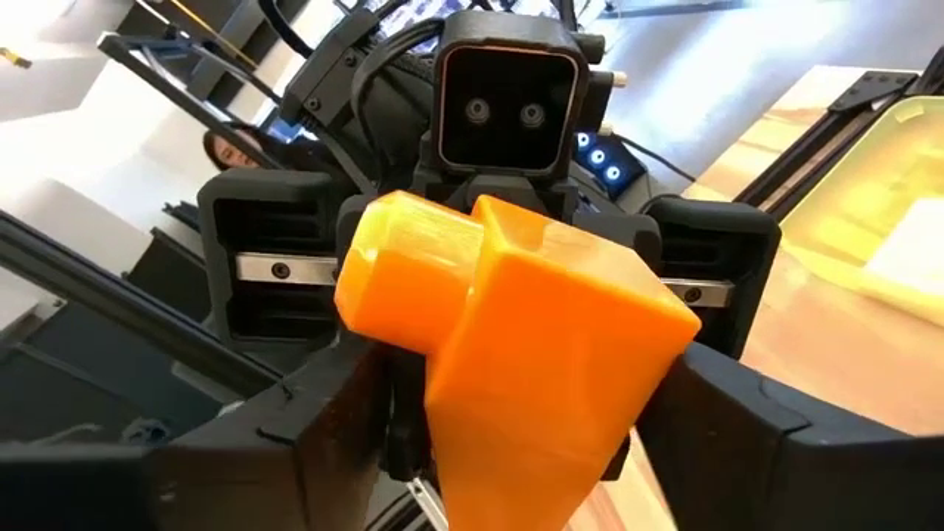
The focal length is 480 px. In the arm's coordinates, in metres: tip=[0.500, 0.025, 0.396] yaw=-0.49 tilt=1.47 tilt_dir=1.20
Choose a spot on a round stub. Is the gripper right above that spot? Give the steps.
Round stub: at (398, 273)
Going straight down, the gripper lands: below the image
Gap right in the image ≈ 0.009 m
Gap up in the image ≈ -0.019 m, after correcting for the viewing angle (in raw pixels, the point is above the landing spot)
Image right, in the arm's axes = (cos(yaw), sin(yaw)) = (cos(-0.49), sin(-0.49)) = (0.882, -0.471)
Image up, in the arm's axes = (-sin(yaw), cos(yaw)) = (0.471, 0.882)
Move = gap right × image right + gap up × image up = 0.009 × (0.882, -0.471) + (-0.019) × (0.471, 0.882) = (-0.001, -0.021) m
Target = tip + move = (0.500, 0.025) + (-0.001, -0.021) = (0.499, 0.004) m
Distance to move = √((-0.001)² + (-0.021)²) = 0.021 m
Lined up (within 0.02 m)? 0.021 ≥ 0.02, so no
